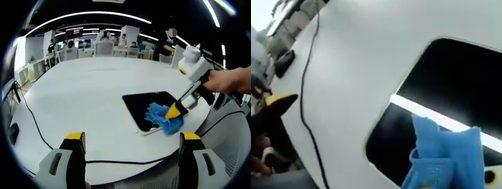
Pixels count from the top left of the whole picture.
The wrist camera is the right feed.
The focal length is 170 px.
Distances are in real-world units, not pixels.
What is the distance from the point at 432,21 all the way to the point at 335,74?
0.174 metres

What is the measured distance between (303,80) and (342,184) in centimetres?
25.7

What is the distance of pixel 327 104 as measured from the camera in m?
0.265

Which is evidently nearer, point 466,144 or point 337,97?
point 466,144

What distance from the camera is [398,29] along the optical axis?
250 millimetres

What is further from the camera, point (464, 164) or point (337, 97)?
point (337, 97)

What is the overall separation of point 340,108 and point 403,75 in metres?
0.101

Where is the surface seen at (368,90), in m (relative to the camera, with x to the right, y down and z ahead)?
(-0.010, -0.005, 0.221)

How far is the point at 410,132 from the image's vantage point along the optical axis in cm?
15.7

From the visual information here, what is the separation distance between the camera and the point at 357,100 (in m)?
0.226

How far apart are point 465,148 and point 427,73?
0.099 meters

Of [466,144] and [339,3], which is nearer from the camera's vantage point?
[466,144]

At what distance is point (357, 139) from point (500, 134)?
0.152m

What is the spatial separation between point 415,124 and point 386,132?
63mm

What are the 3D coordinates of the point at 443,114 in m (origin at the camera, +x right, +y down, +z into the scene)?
(0.060, 0.017, 0.145)

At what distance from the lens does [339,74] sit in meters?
0.280

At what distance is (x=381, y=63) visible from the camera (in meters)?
0.233

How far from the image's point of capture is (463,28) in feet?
0.599

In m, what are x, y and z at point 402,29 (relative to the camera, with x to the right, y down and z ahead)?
(0.033, -0.097, 0.244)

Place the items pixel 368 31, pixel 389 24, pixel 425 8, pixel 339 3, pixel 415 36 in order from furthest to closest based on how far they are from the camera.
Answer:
pixel 339 3, pixel 368 31, pixel 389 24, pixel 425 8, pixel 415 36

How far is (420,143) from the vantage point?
108 millimetres

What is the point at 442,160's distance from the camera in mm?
93

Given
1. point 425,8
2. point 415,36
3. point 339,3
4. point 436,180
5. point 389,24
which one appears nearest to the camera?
point 436,180
